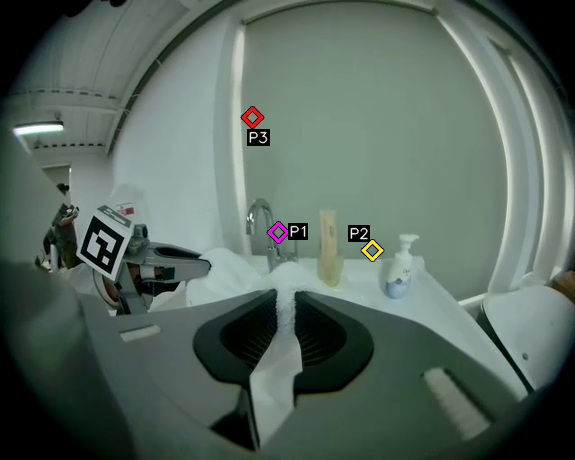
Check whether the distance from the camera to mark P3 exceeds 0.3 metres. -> Yep.
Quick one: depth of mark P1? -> 0.638 metres.
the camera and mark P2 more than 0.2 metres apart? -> Yep.
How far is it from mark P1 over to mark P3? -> 0.592 metres.
